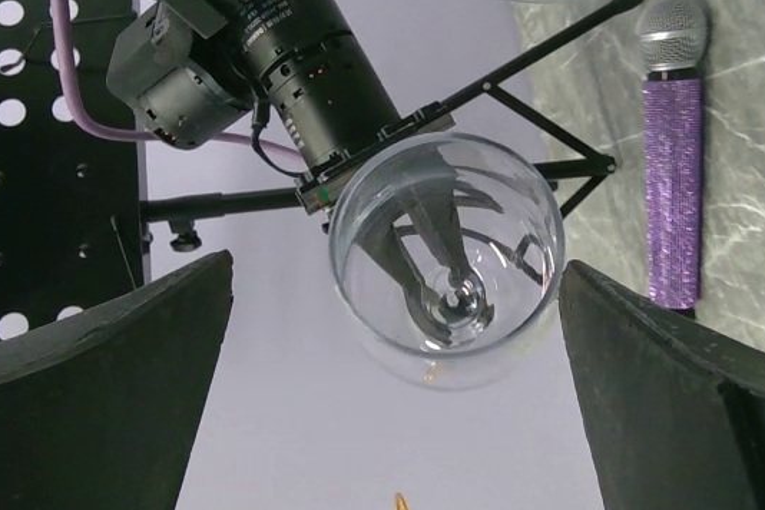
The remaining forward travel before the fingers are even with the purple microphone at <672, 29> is 28 centimeters.
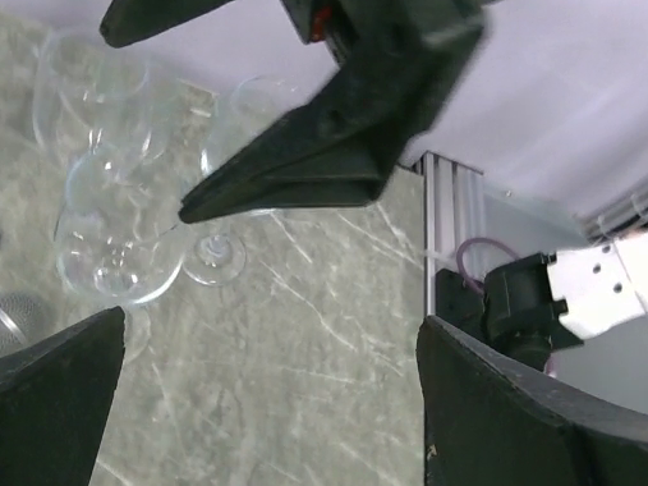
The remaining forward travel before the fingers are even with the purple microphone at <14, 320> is 11 centimeters.
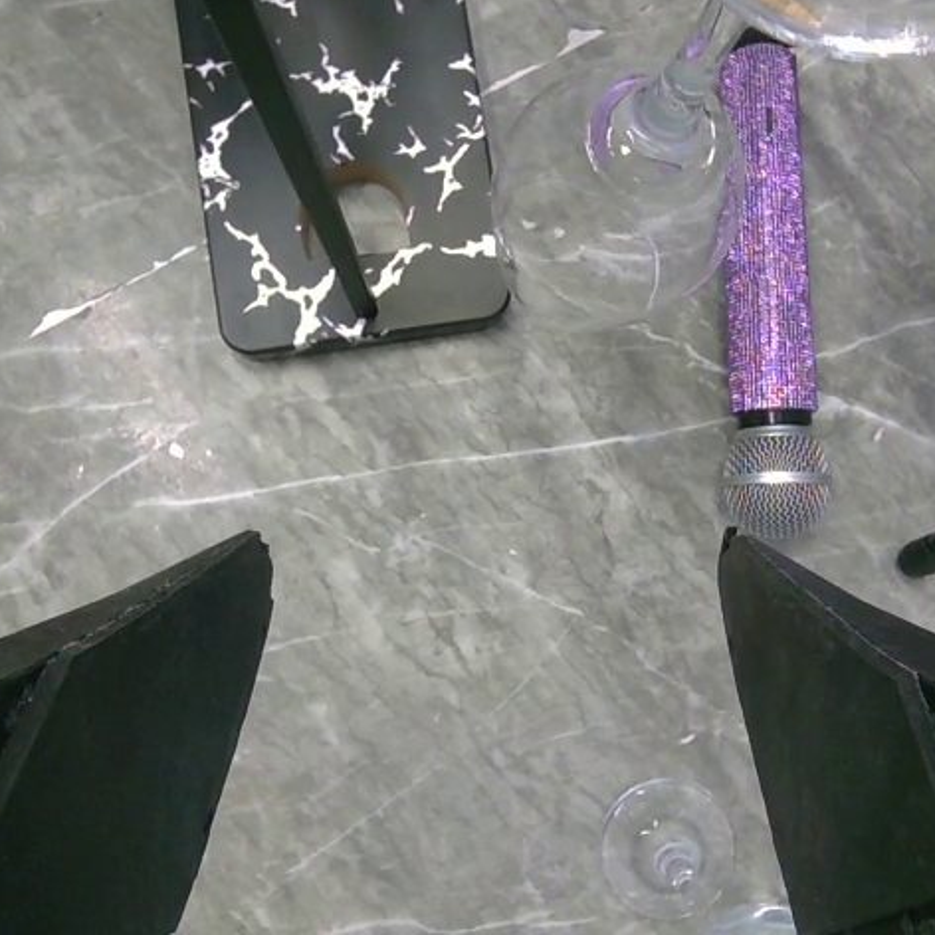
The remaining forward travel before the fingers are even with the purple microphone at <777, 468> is 14 centimeters.
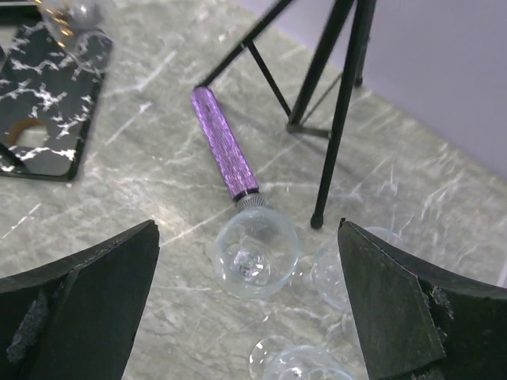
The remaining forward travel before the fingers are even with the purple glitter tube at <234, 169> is 22 centimeters.
